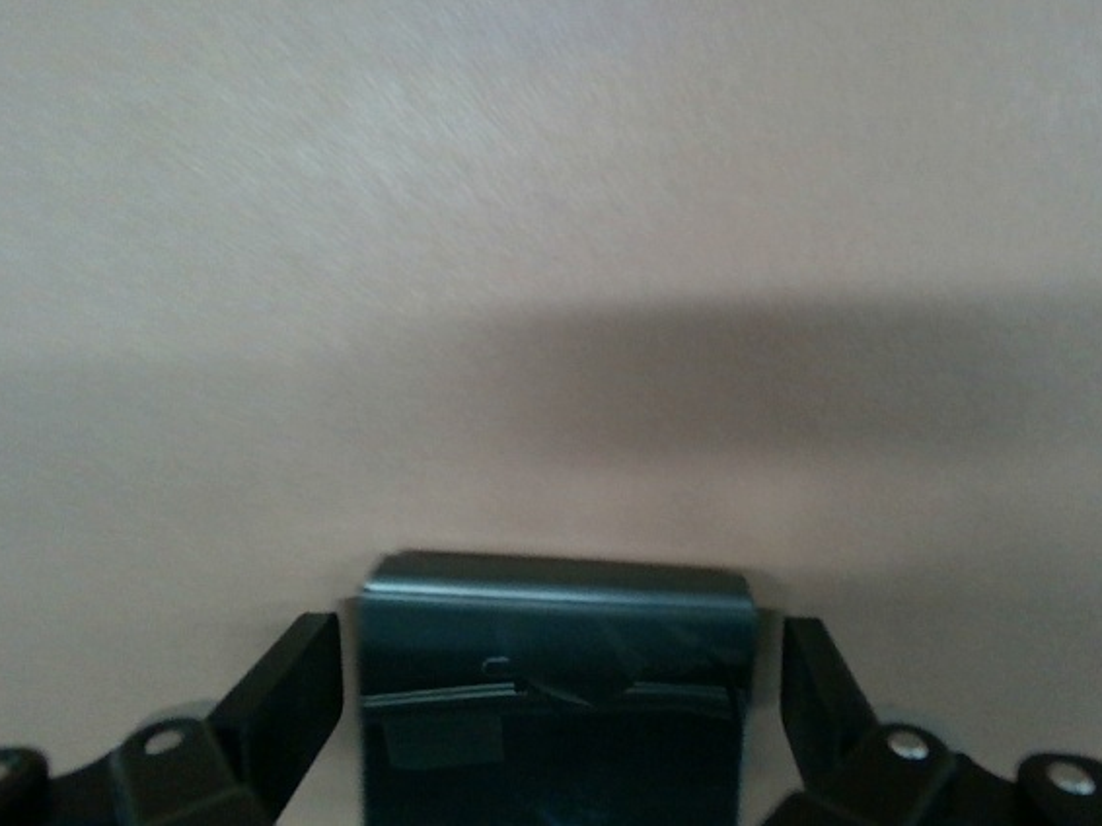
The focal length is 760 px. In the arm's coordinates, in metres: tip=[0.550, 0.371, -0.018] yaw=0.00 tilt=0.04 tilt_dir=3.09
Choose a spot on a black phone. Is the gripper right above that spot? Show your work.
Black phone: at (555, 671)
Where the gripper would land: (568, 635)
Error right in the image ≈ 0.001 m
Error up in the image ≈ 0.009 m (measured parallel to the ground, though from here the point appears below the landing spot)
Image right, in the arm's axes = (cos(yaw), sin(yaw)) = (cos(0.00), sin(0.00)) = (1.000, 0.000)
Image up, in the arm's axes = (-sin(yaw), cos(yaw)) = (0.000, 1.000)
Move = error right × image right + error up × image up = 0.001 × (1.000, 0.000) + 0.009 × (0.000, 1.000) = (0.001, 0.009) m
New position = tip + move = (0.550, 0.371) + (0.001, 0.009) = (0.551, 0.380) m
Length of the move = √(0.001² + 0.009²) = 0.009 m
Lined up (within 0.02 m)? 0.009 < 0.02, so yes
